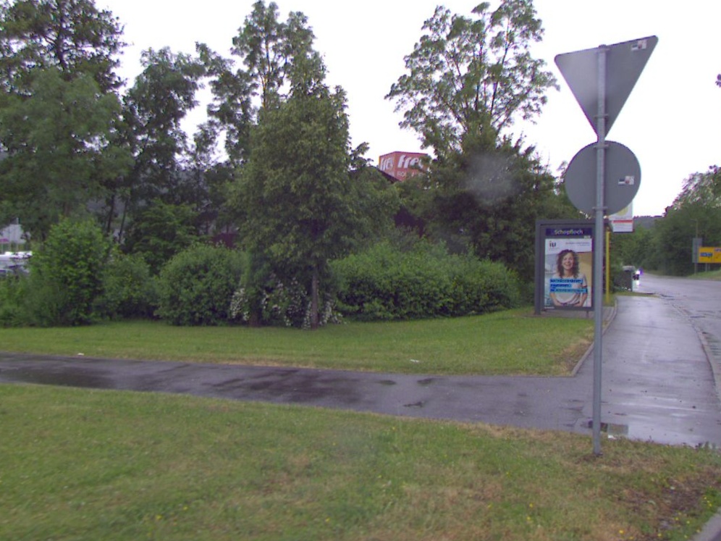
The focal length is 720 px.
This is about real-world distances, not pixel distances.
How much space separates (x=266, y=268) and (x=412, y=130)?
2585 centimetres

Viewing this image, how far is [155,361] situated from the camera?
40.3 feet

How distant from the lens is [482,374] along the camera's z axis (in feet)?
35.6

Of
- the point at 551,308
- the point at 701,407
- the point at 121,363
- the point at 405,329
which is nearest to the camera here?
the point at 701,407

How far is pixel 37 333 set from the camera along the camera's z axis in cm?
1628

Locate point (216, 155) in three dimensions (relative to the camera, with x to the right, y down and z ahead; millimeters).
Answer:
(-7270, -5594, 35683)

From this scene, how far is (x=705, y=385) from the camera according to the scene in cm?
1040

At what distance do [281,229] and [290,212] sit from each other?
539 millimetres

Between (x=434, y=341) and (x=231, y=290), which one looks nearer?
(x=434, y=341)

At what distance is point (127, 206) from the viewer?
33094 mm

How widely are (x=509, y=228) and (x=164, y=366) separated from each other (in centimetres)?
1852

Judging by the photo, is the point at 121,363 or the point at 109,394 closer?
the point at 109,394

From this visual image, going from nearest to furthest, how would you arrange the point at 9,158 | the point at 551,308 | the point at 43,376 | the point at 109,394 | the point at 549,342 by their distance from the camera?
the point at 109,394
the point at 43,376
the point at 549,342
the point at 551,308
the point at 9,158

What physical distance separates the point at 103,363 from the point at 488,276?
14.6 metres

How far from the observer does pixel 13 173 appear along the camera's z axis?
2436 cm

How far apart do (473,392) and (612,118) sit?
14.1ft

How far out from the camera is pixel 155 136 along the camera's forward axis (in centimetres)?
3306

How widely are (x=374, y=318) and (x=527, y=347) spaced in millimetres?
8670

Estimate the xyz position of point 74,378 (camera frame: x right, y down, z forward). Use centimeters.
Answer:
(-416, 151, 1009)

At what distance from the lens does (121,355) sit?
1287cm

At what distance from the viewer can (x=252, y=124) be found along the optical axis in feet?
59.2

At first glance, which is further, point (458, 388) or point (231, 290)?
point (231, 290)

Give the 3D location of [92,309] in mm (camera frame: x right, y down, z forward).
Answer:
(-7783, 1081, 20200)
